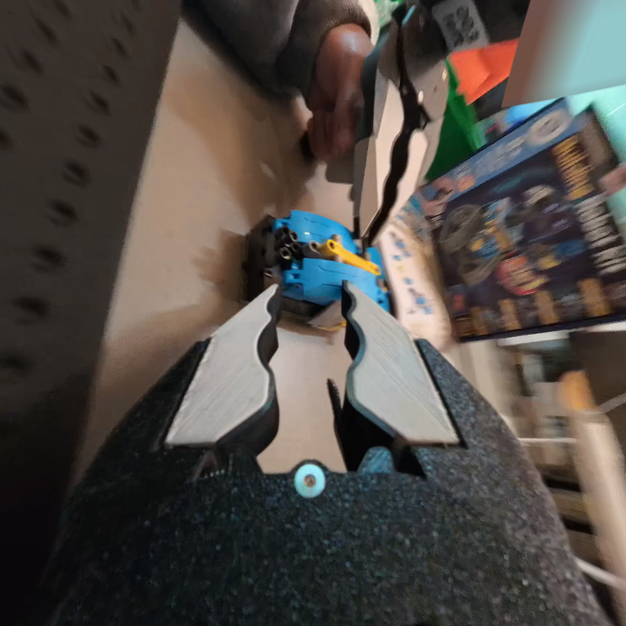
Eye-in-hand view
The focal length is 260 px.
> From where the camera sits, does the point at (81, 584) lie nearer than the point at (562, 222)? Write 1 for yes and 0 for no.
1
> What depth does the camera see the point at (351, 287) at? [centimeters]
12.6
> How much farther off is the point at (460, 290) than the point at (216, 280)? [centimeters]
27.8
